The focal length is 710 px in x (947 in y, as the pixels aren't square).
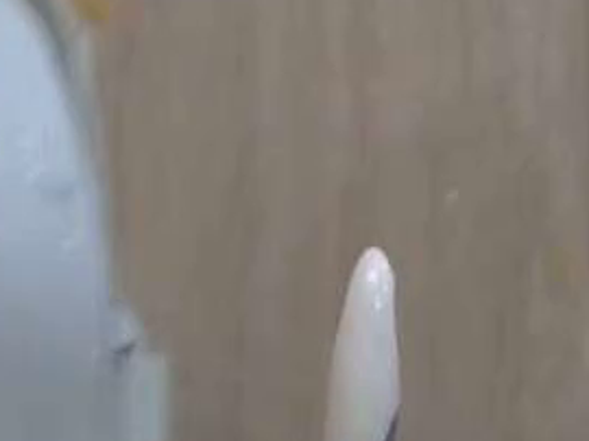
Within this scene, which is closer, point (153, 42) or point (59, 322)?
point (59, 322)

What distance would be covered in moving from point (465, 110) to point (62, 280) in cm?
41.1

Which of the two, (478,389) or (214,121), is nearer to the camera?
(478,389)

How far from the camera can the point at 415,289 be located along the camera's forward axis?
0.684 metres

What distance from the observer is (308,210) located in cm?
76.3

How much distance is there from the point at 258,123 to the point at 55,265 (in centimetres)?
41.5

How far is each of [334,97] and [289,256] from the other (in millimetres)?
138

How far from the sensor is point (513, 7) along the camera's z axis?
0.673m

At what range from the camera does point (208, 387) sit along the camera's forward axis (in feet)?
2.621

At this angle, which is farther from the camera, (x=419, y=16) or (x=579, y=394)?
(x=419, y=16)

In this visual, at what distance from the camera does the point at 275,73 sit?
816mm

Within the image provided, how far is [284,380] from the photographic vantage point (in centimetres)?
74.7

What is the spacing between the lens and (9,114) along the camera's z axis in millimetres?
446

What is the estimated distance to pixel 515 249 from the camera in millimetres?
636

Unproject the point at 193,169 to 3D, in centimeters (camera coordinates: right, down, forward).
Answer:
(-12.2, -4.4, 86.2)

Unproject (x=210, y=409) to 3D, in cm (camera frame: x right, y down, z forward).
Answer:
(-9.6, 16.1, 79.2)

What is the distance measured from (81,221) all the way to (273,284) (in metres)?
0.339

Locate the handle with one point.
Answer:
(361, 389)
